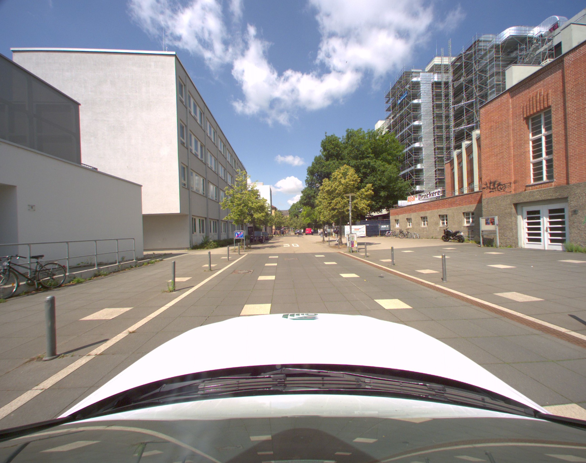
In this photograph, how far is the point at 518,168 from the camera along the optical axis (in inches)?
480

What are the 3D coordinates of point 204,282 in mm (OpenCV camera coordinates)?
(-2826, 1576, 6654)

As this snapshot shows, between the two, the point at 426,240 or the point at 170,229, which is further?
the point at 426,240

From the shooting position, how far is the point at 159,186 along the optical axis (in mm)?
17636

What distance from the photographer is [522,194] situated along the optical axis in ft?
39.2

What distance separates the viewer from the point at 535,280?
5871 mm

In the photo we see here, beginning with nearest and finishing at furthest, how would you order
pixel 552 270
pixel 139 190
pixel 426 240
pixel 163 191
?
pixel 552 270
pixel 139 190
pixel 163 191
pixel 426 240

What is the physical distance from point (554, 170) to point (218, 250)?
20921mm

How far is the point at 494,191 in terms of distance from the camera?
1350 centimetres

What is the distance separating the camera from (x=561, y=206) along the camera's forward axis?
10.6 metres

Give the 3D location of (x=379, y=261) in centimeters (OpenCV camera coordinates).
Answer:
(392, 147, 1049)

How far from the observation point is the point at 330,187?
1825 centimetres

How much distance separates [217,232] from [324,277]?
24357mm

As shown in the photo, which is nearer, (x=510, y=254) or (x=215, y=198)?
(x=510, y=254)

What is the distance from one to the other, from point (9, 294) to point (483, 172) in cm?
2152

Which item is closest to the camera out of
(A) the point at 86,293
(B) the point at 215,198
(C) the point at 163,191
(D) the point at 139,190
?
(A) the point at 86,293

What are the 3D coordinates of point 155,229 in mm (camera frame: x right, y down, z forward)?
(-12499, -73, 19314)

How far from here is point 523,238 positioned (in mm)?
12288

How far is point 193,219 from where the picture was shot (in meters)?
21.3

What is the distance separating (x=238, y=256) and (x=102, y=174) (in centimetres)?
776

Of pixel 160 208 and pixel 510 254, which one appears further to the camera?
pixel 160 208

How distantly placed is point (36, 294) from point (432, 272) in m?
11.3

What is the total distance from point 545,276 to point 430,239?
17806 mm
